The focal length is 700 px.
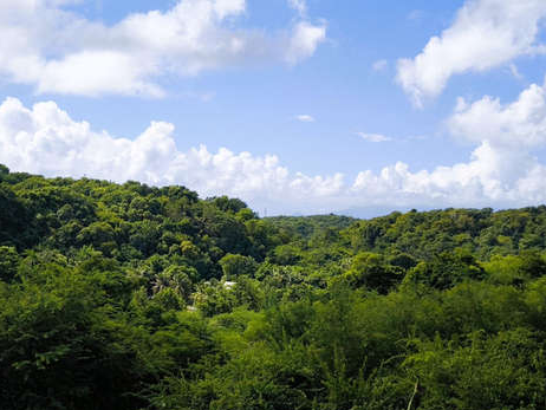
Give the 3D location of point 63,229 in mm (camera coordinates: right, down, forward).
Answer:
(-16786, 2040, 54166)

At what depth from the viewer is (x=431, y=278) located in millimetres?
24223

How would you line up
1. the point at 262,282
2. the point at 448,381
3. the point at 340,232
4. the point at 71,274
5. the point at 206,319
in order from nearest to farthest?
1. the point at 448,381
2. the point at 71,274
3. the point at 206,319
4. the point at 262,282
5. the point at 340,232

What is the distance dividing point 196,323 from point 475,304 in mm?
10452

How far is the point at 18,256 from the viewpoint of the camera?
34.6 meters

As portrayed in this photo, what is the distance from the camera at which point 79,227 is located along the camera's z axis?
55.5 meters

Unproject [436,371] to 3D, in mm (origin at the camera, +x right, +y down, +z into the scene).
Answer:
(2699, 2810, 12337)

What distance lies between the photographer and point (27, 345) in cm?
1637

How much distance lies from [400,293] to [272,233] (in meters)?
59.1

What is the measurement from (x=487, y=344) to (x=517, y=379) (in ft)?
4.44

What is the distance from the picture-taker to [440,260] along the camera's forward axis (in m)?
26.3

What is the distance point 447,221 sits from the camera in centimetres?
6910

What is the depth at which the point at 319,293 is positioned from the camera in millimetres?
22588

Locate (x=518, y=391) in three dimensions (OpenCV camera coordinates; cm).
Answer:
(372, 288, 1149)

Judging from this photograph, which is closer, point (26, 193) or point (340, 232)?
point (26, 193)

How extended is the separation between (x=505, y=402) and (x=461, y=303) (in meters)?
4.90

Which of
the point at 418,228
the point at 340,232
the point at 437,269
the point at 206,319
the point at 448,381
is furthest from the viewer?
the point at 340,232

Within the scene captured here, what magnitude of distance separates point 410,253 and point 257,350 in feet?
149

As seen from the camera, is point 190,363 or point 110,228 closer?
point 190,363

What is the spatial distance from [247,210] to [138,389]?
62.1 m

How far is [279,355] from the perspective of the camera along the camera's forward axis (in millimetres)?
15663

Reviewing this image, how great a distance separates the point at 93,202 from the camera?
211 ft

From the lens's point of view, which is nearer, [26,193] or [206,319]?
[206,319]
